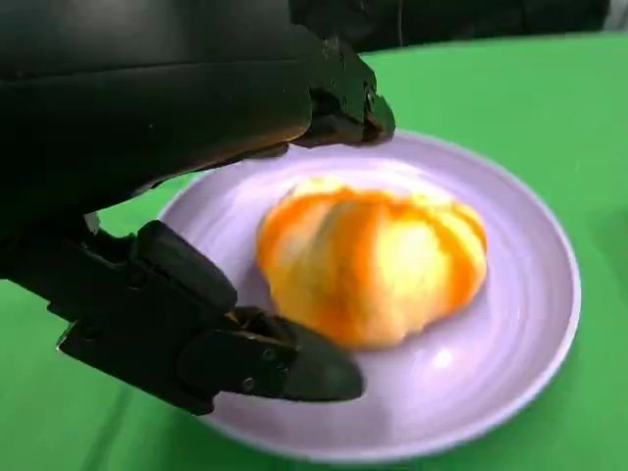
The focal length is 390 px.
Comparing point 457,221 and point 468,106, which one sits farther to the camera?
point 468,106

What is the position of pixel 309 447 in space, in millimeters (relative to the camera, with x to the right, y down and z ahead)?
(-3, 64, 117)

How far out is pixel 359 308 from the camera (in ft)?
0.48

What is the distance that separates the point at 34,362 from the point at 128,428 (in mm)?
64

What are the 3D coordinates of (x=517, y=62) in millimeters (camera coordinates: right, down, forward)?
(198, -176, 383)

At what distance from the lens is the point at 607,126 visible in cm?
27.8

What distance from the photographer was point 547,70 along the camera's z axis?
36.3cm

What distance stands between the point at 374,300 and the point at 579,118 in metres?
0.26

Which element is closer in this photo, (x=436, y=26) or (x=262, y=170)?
(x=262, y=170)

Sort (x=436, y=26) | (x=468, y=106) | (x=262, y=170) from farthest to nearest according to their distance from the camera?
(x=436, y=26), (x=468, y=106), (x=262, y=170)

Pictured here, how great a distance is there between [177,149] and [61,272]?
0.114 ft

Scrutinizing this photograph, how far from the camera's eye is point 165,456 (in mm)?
140

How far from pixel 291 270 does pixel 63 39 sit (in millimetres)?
117

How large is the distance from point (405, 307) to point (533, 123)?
225 millimetres

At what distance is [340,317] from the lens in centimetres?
14.8

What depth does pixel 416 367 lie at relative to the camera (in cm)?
15.3

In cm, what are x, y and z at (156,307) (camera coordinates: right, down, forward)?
(-3.5, 1.5, 8.2)

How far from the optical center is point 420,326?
157 mm

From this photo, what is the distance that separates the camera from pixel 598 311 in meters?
0.17

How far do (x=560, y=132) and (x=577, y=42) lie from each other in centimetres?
21.3

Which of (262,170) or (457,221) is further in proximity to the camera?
(262,170)

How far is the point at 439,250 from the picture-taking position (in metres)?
0.15

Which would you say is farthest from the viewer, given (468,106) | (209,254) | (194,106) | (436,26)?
(436,26)
